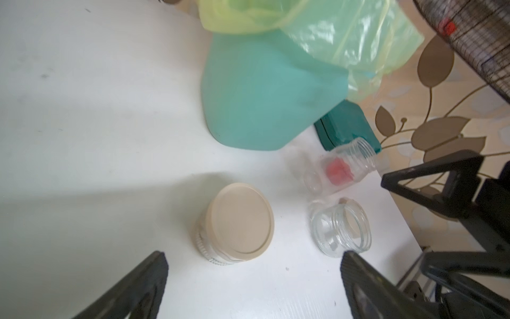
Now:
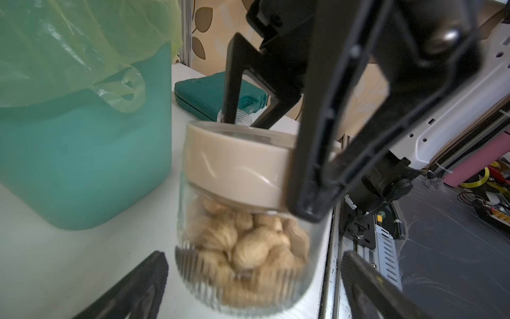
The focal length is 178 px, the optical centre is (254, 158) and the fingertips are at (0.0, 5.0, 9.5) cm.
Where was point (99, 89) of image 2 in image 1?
[350, 74]
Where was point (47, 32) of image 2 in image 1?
[364, 24]
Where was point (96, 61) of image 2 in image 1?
[369, 57]
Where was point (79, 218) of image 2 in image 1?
[223, 134]
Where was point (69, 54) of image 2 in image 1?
[359, 43]
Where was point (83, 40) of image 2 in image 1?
[376, 40]
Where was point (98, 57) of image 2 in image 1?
[372, 56]
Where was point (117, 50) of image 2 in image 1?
[387, 60]
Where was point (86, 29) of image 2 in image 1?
[383, 35]
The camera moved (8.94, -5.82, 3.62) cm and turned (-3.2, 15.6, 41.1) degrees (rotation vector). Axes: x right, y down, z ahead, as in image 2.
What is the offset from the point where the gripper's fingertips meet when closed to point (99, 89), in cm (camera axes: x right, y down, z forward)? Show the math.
Match in image 1: (350, 74)
Lens distortion: small
Corrected for the turn = (350, 74) rotated by (3.2, -15.6, -41.1) degrees = (223, 41)
Shift in x = 223 - 99 = 124 px
Pixels from centre = 223 - 254 = -31 px
Depth = (focal length · move right - pixels from centre · move ahead) / shift = (178 · 8.94 - (-31) · 3.62) / 124 = (1591.32 - (-112.22)) / 124 = 1703.54 / 124 = 13.7 cm
Right of the camera ≈ -12.0 cm
Down from the camera ≈ -5.0 cm
From the fingertips = (right, down, depth) - fingertips = (-12.0, -5.0, 13.7) - (0.0, 5.0, 9.5) = (-12.0, -10.0, 4.2) cm
Would closing now pinch that exact spot? no
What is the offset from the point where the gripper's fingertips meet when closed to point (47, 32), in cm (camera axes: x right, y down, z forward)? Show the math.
Match in image 1: (364, 24)
Lens distortion: small
Corrected for the turn = (364, 24) rotated by (3.2, -15.6, -41.1) degrees = (200, -8)
Shift in x = 200 - 47 = 153 px
Pixels from centre = 200 - 254 = -54 px
Depth = (focal length · move right - pixels from centre · move ahead) / shift = (178 · 8.94 - (-54) · 3.62) / 153 = (1591.32 - (-195.48)) / 153 = 1786.8 / 153 = 11.7 cm
Right of the camera ≈ -13.6 cm
Down from the camera ≈ -7.9 cm
From the fingertips = (right, down, depth) - fingertips = (-13.6, -7.9, 11.7) - (0.0, 5.0, 9.5) = (-13.6, -12.9, 2.2) cm
Would closing now pinch that exact spot? no
